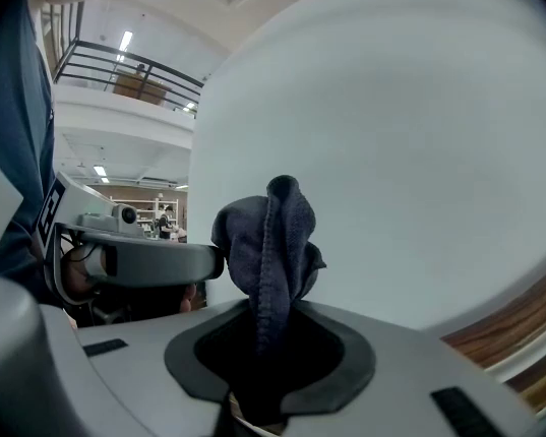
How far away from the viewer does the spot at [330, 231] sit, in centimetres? From the viewpoint of this photo, the spot at [330, 231] is 28.8 centimetres away.
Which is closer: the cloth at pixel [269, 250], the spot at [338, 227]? Checking the cloth at pixel [269, 250] against the spot at [338, 227], the one with less depth is the cloth at pixel [269, 250].
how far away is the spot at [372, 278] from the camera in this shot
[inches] The spot at [372, 278] appears at a camera distance of 9.4 inches.
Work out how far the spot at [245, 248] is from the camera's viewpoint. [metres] Relative to the camera, the spot at [245, 248] sits at a depth of 0.093 metres.
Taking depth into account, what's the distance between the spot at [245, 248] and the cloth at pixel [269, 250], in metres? The segment joining the spot at [245, 248] and the cloth at pixel [269, 250] has a length of 0.017 metres.
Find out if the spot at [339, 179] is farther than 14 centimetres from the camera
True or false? True.
